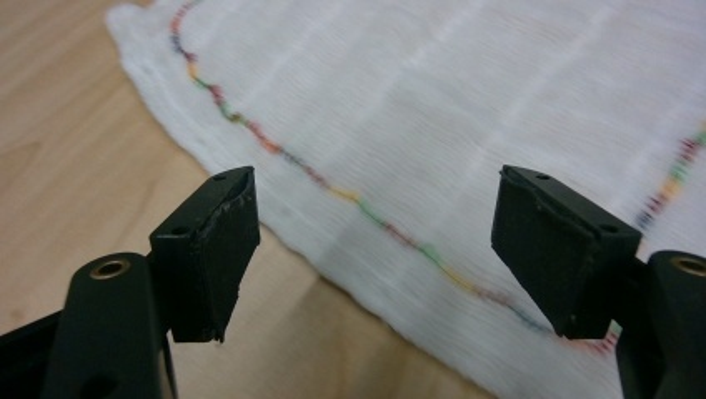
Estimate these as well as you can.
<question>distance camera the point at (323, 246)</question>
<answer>Roughly 13.3 centimeters</answer>
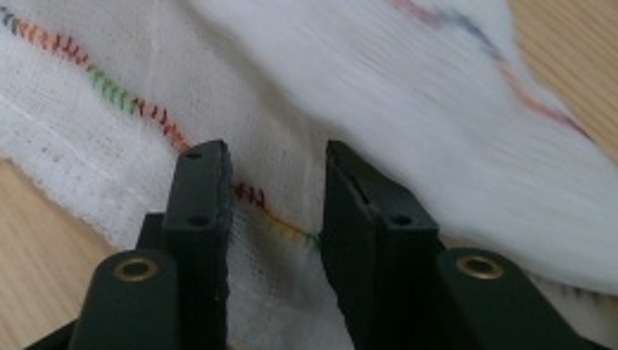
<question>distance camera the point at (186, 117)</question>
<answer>Roughly 10.0 centimeters</answer>
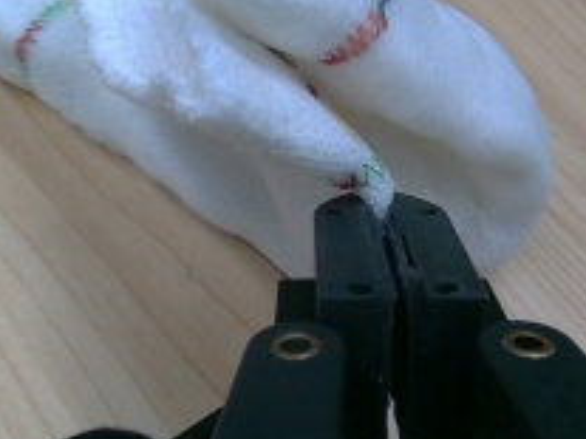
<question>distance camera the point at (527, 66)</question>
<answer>Roughly 20.6 centimeters</answer>
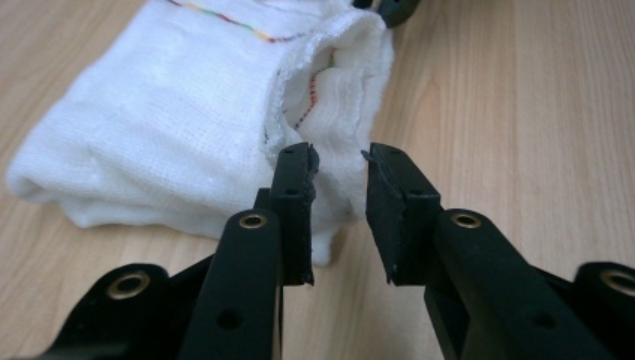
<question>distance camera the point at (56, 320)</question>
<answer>Roughly 12.7 centimeters</answer>
